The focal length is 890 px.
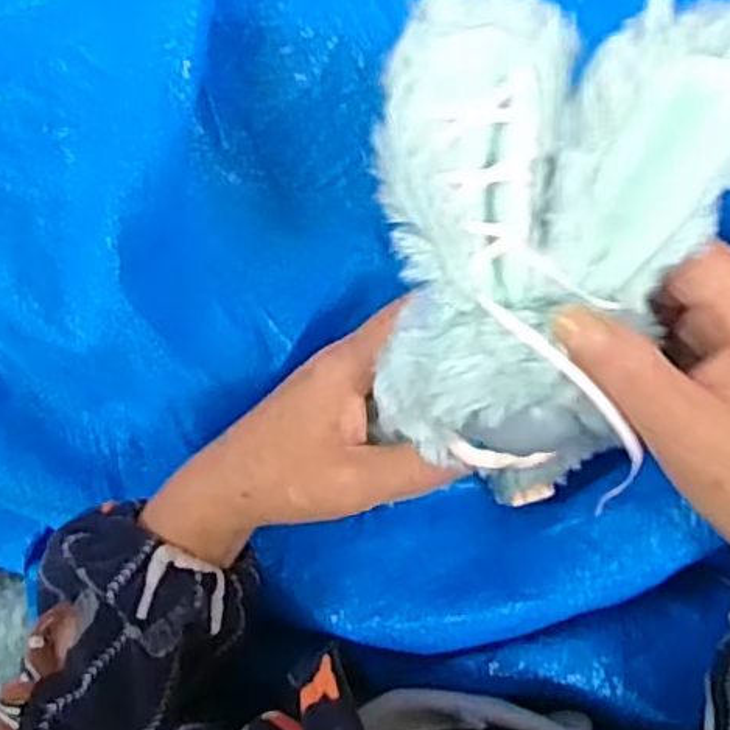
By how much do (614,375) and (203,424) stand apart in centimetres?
20.3

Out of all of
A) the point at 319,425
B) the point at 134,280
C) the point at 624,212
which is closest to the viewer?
the point at 624,212

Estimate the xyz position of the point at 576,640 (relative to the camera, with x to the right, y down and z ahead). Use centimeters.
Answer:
(9.4, 12.3, 39.4)

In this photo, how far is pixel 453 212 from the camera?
280 mm

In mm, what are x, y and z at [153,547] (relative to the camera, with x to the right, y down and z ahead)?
(-84, 72, 343)

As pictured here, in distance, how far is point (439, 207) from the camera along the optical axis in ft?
0.916

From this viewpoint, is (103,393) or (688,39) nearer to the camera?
(688,39)

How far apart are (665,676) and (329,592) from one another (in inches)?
6.09

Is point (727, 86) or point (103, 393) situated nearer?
point (727, 86)

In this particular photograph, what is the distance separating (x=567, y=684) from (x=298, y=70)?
300mm

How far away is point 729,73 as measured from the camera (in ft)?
0.830

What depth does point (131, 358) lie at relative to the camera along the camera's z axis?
15.31 inches

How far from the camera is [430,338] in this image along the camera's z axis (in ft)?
0.982

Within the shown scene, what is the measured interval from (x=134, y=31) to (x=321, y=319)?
147mm

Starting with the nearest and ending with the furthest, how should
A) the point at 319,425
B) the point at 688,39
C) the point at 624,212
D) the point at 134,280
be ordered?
1. the point at 688,39
2. the point at 624,212
3. the point at 319,425
4. the point at 134,280

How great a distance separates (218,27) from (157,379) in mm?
158

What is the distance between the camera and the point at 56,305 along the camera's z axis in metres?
0.385

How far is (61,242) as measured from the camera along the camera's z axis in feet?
1.280

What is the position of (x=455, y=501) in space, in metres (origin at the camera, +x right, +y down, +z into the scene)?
(0.042, 0.064, 0.415)

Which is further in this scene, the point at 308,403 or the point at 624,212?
the point at 308,403

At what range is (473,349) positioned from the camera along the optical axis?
291mm

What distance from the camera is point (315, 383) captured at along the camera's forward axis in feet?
1.130
